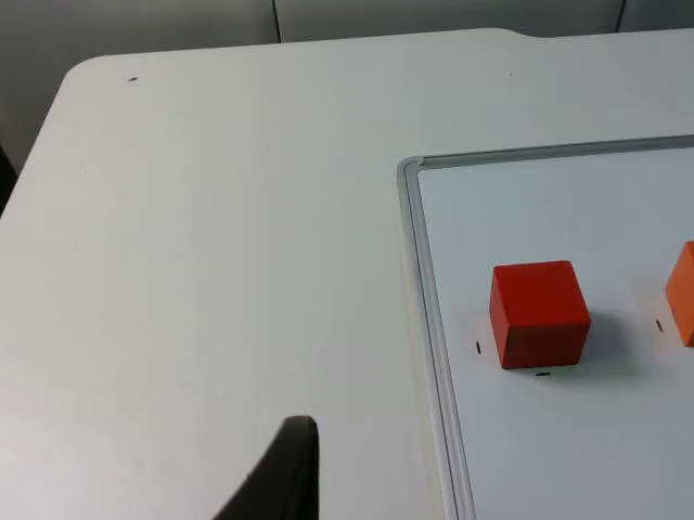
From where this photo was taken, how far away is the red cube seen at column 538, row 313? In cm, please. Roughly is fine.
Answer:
41
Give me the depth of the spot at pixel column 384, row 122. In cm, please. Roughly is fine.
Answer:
65
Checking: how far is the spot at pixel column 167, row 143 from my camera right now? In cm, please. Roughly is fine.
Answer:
65
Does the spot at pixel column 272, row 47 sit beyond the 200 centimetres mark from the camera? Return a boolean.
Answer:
false
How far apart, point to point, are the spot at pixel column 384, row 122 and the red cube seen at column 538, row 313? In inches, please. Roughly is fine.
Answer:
12
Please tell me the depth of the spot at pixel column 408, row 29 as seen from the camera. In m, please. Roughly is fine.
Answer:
0.80
